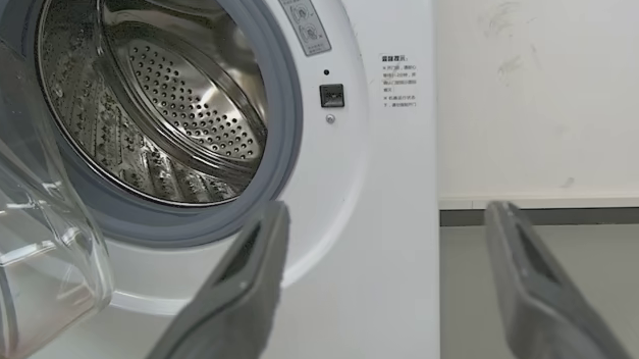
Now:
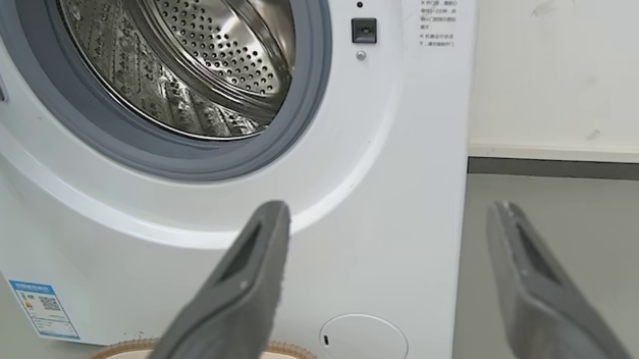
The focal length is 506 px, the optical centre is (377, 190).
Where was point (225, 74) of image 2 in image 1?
[206, 142]
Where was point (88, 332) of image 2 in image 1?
out of view
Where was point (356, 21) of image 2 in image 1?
[323, 88]
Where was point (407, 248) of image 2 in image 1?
[387, 303]
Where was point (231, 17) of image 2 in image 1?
[210, 88]
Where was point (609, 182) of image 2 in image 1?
[588, 227]
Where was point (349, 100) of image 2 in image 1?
[321, 161]
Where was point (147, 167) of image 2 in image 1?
[126, 236]
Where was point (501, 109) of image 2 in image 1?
[477, 162]
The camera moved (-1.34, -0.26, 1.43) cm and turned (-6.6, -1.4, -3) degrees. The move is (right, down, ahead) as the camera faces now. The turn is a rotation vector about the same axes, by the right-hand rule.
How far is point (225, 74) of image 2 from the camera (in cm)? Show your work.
In image 1: (206, 142)
Lens distortion: small
Corrected for the turn = (206, 142) rotated by (6.6, 1.4, 3) degrees = (221, 74)
Parallax in x = 221 - 225 = -4 px, too small to triangulate
Depth ≈ 89.1 cm
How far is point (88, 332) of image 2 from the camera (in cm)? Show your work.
In image 1: out of view, so can't triangulate
Depth ≈ 72.5 cm
